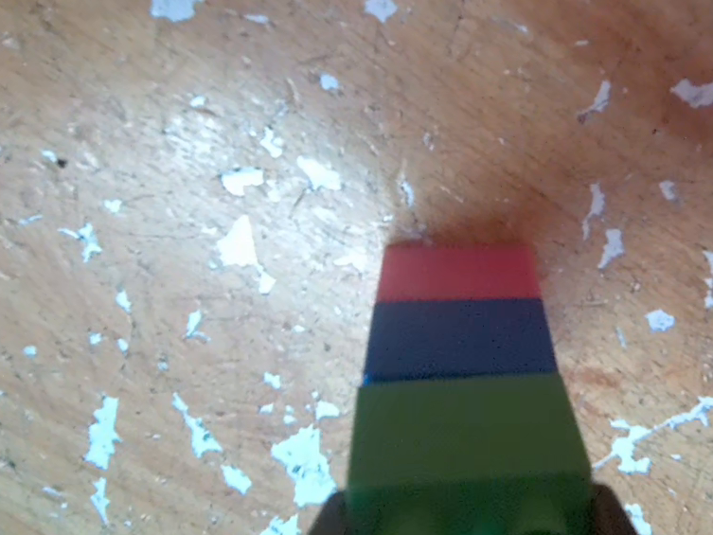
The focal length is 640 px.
Query: Find the depth of the point at (418,142). A rough figure will do.
Result: About 13 centimeters.
Query: Say which is nearer to the lens: the point at (189,439) or the point at (530,142).
Result: The point at (530,142).
Query: Depth to the point at (507,159), please. A rough figure will do.
Result: About 13 centimeters.
